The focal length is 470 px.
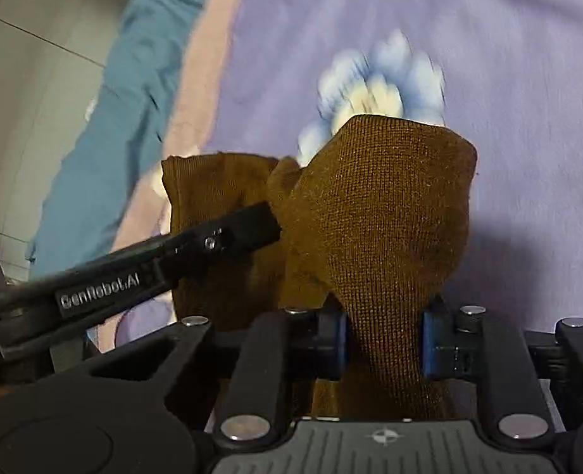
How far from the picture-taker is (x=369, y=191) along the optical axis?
4.73 inches

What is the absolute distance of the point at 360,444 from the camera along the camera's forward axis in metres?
0.057

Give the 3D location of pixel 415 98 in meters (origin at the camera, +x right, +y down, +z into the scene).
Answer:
(0.080, -0.090, 0.296)

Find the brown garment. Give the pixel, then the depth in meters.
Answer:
[388,194], 0.119 meters

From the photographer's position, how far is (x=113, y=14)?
1.160m

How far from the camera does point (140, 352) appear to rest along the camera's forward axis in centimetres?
8.7

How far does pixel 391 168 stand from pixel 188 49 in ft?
1.831

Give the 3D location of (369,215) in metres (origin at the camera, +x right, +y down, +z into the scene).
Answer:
(0.019, -0.005, 0.119)

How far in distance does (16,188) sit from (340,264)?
1400mm

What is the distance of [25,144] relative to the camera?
120.5cm

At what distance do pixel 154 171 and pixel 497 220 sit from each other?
438 mm

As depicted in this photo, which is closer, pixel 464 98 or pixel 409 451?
pixel 409 451

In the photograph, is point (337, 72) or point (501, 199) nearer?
point (501, 199)

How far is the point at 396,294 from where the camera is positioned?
11.3cm

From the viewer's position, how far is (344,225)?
0.121 meters

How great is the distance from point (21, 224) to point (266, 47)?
1145mm

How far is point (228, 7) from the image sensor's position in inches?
22.42

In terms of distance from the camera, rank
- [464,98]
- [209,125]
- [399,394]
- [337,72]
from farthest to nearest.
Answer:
[209,125] → [337,72] → [464,98] → [399,394]
